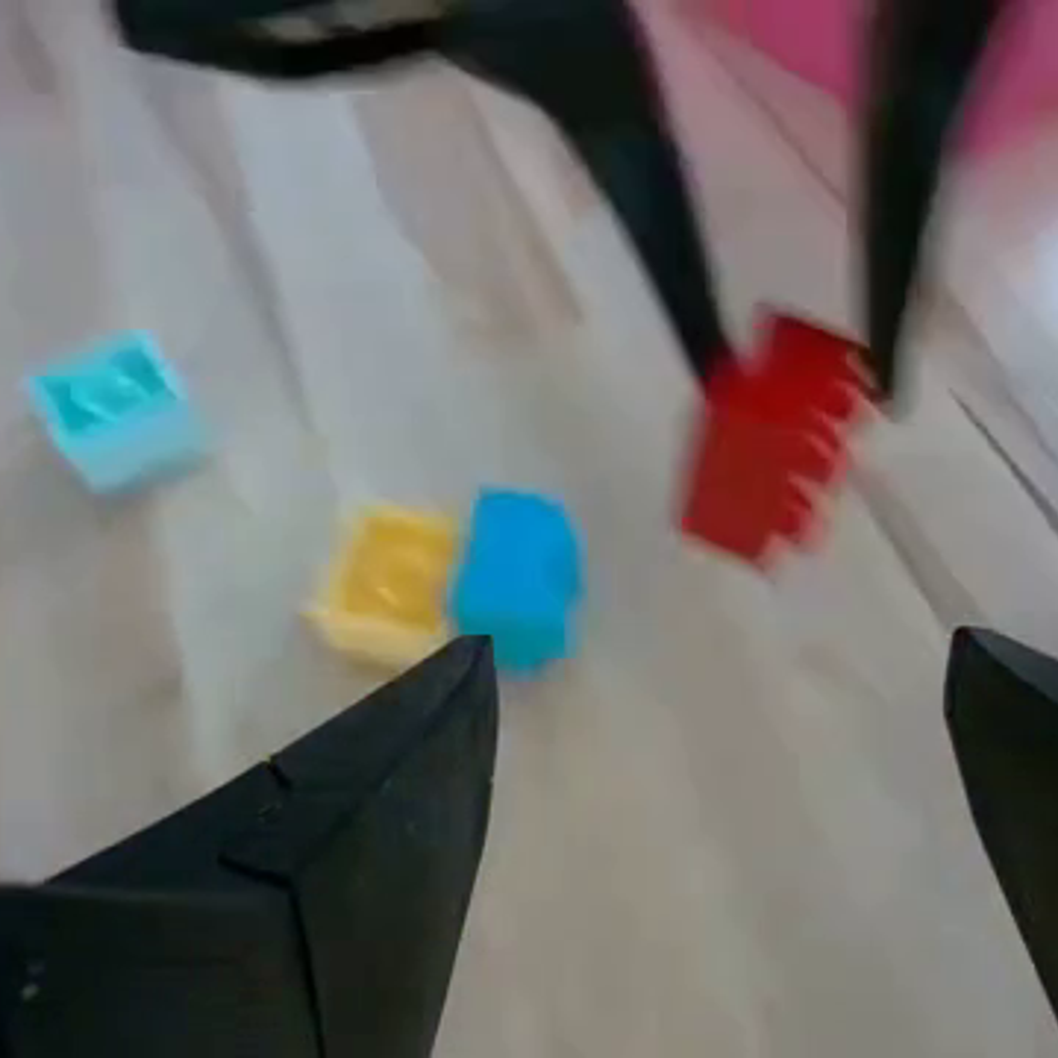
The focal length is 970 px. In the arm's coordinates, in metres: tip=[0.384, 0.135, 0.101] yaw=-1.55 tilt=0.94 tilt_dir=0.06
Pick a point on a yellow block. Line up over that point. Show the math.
Yellow block: pixel (374, 612)
Where the gripper would land: (728, 908)
Gap right in the picture ≈ -0.079 m
Gap up in the picture ≈ 0.058 m
Picture right, in the arm's axes = (cos(yaw), sin(yaw)) = (cos(-1.55), sin(-1.55)) = (0.021, -1.000)
Picture up, in the arm's axes = (-sin(yaw), cos(yaw)) = (1.000, 0.021)
Move = gap right × picture right + gap up × picture up = -0.079 × (0.021, -1.000) + 0.058 × (1.000, 0.021) = (0.056, 0.080) m
New position = tip + move = (0.384, 0.135) + (0.056, 0.080) = (0.440, 0.215) m
Distance to move = √(0.056² + 0.080²) = 0.098 m
Already lined up (within 0.02 m)? 0.098 ≥ 0.02, so no
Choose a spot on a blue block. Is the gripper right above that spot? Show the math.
Blue block: pixel (124, 427)
Where the gripper would land: (728, 908)
Gap right in the picture ≈ -0.150 m
Gap up in the picture ≈ 0.108 m
Picture right, in the arm's axes = (cos(yaw), sin(yaw)) = (cos(-1.55), sin(-1.55)) = (0.021, -1.000)
Picture up, in the arm's axes = (-sin(yaw), cos(yaw)) = (1.000, 0.021)
Move = gap right × picture right + gap up × picture up = -0.150 × (0.021, -1.000) + 0.108 × (1.000, 0.021) = (0.105, 0.152) m
New position = tip + move = (0.384, 0.135) + (0.105, 0.152) = (0.489, 0.287) m
Distance to move = √(0.105² + 0.152²) = 0.185 m
Lined up (within 0.02 m)? 0.185 ≥ 0.02, so no
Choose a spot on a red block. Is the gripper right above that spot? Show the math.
Red block: pixel (786, 401)
Where the gripper would land: (728, 908)
Gap right in the picture ≈ 0.009 m
Gap up in the picture ≈ 0.058 m
Picture right, in the arm's axes = (cos(yaw), sin(yaw)) = (cos(-1.55), sin(-1.55)) = (0.021, -1.000)
Picture up, in the arm's axes = (-sin(yaw), cos(yaw)) = (1.000, 0.021)
Move = gap right × picture right + gap up × picture up = 0.009 × (0.021, -1.000) + 0.058 × (1.000, 0.021) = (0.058, -0.008) m
New position = tip + move = (0.384, 0.135) + (0.058, -0.008) = (0.442, 0.127) m
Distance to move = √(0.058² + (-0.008)²) = 0.059 m
Lined up (within 0.02 m)? 0.059 ≥ 0.02, so no
